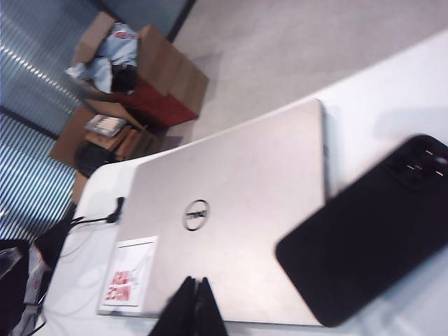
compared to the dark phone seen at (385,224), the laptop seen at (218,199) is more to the left in this shot.
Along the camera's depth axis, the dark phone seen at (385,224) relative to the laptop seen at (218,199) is closer.
